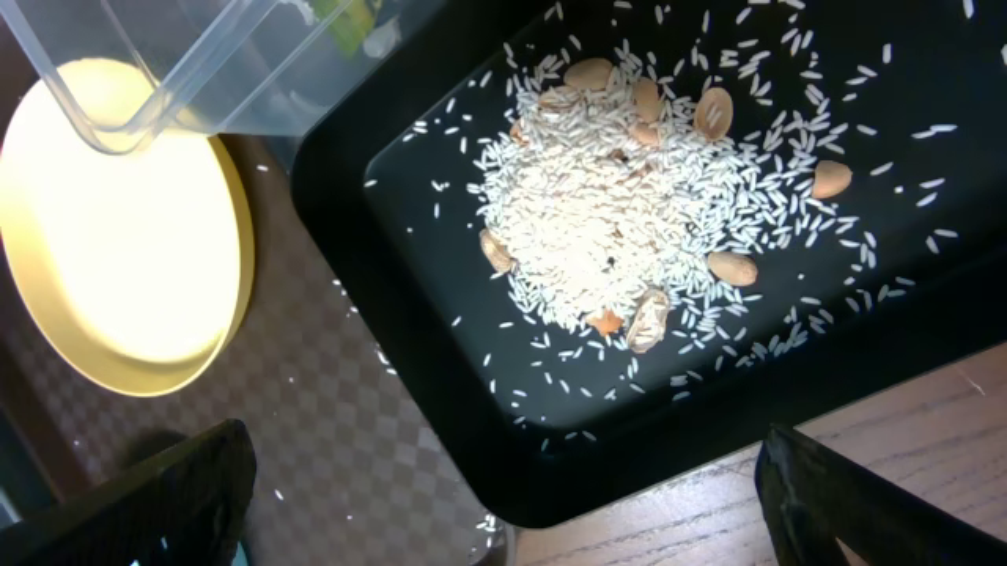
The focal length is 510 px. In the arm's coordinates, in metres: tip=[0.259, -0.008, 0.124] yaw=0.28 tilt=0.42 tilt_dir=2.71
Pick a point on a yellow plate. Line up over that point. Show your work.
Yellow plate: pixel (128, 225)
Where the gripper would land: (598, 316)
Offset right in the image ≈ -0.277 m
Offset up in the image ≈ 0.033 m
Image right, in the arm's axes = (cos(yaw), sin(yaw)) = (cos(0.28), sin(0.28)) = (0.961, 0.276)
Image up, in the arm's axes = (-sin(yaw), cos(yaw)) = (-0.276, 0.961)
Move = offset right × image right + offset up × image up = -0.277 × (0.961, 0.276) + 0.033 × (-0.276, 0.961) = (-0.275, -0.045) m
Target = tip + move = (0.259, -0.008) + (-0.275, -0.045) = (-0.016, -0.053) m
Distance to move = √((-0.275)² + (-0.045)²) = 0.279 m
Already lined up (within 0.02 m)? 0.279 ≥ 0.02, so no
